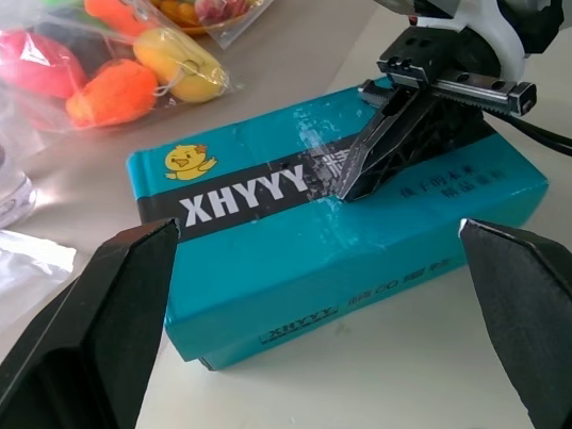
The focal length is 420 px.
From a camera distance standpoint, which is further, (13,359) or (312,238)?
(312,238)

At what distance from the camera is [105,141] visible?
36.2 cm

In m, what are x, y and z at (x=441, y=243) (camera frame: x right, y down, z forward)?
(0.085, 0.016, 0.228)

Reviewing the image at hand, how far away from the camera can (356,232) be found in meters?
0.21

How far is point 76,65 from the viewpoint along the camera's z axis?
0.35m

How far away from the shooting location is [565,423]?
0.07 metres

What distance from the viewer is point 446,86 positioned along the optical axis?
0.20m

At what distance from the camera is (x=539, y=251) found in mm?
73

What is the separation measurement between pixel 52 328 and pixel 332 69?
0.39 metres

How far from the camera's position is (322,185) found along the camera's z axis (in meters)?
0.23

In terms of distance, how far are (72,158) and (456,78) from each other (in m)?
0.30

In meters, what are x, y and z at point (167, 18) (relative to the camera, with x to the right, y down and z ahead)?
(-0.117, -0.195, 0.412)

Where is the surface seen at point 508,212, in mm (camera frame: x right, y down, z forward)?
(125, -1, 234)

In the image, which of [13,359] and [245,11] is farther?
[245,11]

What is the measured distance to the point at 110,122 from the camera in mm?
355

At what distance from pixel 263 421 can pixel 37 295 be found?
0.17 m

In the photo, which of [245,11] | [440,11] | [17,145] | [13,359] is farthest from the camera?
[245,11]

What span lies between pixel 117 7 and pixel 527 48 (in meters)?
0.34

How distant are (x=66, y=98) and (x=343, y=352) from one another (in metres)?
0.30

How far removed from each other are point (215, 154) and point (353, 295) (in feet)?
0.37

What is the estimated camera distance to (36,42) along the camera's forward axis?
1.057 ft

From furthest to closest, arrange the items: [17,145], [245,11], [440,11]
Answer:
[245,11], [17,145], [440,11]
